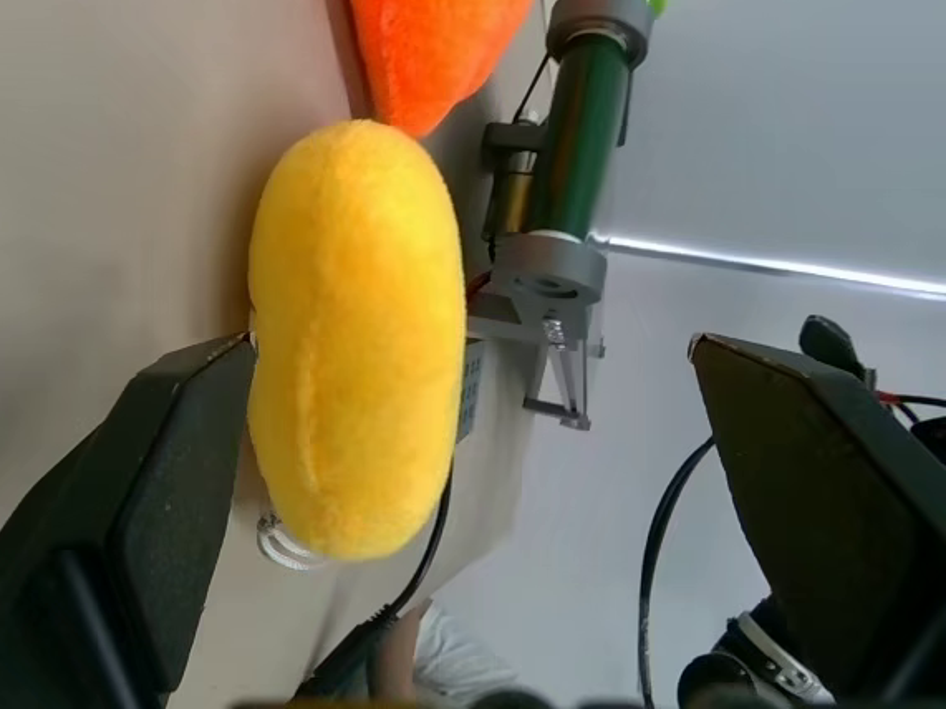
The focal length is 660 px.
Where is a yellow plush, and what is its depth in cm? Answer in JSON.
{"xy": [355, 245], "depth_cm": 12.0}
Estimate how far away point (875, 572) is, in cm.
6.5
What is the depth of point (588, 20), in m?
0.23
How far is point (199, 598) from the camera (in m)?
0.08
